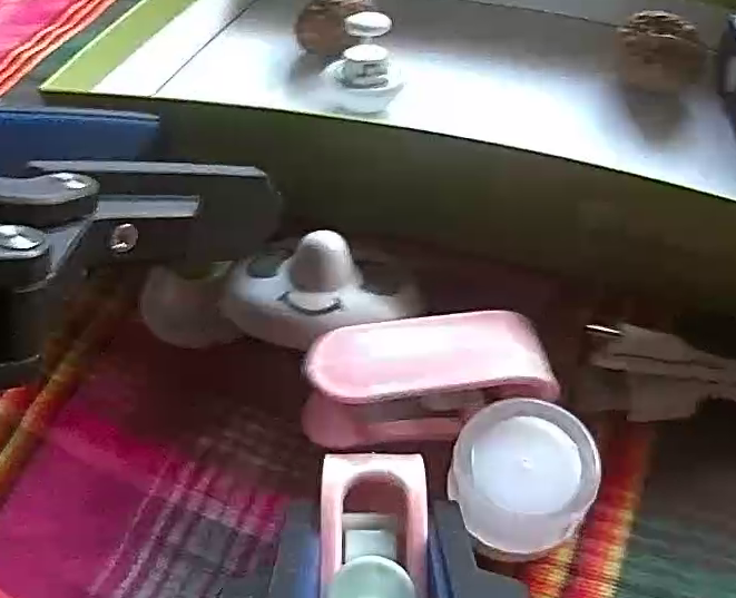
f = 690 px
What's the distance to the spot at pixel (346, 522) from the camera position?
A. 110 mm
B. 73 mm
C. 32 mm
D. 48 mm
A
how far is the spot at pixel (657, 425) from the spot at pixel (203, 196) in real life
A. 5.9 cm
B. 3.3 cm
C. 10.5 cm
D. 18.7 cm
C
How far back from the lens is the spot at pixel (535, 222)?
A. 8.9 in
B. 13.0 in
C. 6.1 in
C
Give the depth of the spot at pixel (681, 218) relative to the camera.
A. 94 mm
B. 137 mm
B
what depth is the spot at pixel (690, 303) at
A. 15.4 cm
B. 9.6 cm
A
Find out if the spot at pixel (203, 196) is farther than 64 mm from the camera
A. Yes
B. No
A
